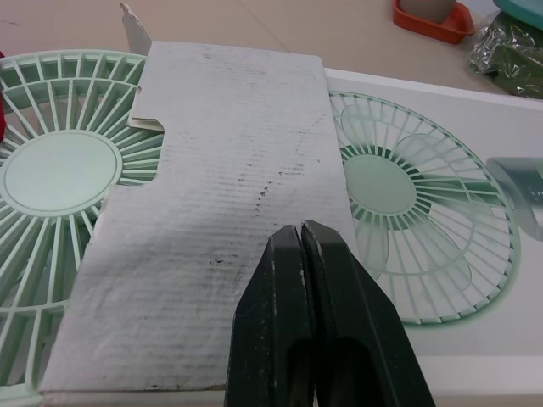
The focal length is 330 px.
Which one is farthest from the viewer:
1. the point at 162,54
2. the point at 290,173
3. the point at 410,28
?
the point at 410,28

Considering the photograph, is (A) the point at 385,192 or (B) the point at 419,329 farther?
(A) the point at 385,192

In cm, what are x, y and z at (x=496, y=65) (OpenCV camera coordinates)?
(25.6, -15.8, 38.1)

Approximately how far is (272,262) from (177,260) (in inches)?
1.24

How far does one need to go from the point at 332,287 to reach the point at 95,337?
0.181 ft

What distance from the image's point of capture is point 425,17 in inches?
17.59

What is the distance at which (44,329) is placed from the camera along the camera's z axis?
0.085 m

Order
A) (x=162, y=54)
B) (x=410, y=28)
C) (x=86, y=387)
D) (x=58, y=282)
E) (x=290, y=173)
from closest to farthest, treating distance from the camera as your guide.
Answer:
(x=86, y=387), (x=58, y=282), (x=290, y=173), (x=162, y=54), (x=410, y=28)

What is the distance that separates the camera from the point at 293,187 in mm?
108

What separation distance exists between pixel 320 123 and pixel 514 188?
0.267 feet

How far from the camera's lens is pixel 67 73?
5.30 inches

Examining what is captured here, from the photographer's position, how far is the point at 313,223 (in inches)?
3.55

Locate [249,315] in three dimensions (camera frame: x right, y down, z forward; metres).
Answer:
(-0.005, 0.021, 0.064)

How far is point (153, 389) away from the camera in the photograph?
0.071 meters

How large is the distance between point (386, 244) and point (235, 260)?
0.154ft

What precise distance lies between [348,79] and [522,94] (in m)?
0.339

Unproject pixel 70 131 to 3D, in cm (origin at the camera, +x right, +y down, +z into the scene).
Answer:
(-7.1, -2.5, 11.6)

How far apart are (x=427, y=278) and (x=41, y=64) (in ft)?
0.534

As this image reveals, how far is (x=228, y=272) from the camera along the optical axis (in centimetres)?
9.0

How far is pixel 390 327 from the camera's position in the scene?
60 mm

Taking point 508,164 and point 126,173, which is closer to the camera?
point 126,173

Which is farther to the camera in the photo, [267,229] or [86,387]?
[267,229]

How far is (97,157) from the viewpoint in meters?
0.112
